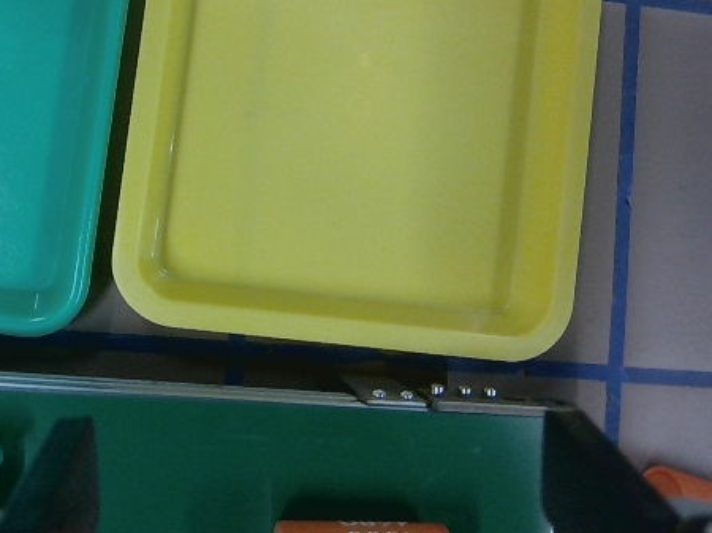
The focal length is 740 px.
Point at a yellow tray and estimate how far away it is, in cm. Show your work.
Position in the image: (356, 155)
Endpoints: (142, 38), (593, 83)
Size in the image = √((593 - 142)² + (83 - 38)²) = 453 px
Physical size ≈ 26.2 cm
Depth = focal length × physical size / size in the image = 740 × 26.2 / 453 = 42.8 cm
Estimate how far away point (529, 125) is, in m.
0.451
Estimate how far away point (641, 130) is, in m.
0.464
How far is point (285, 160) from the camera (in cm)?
43.6
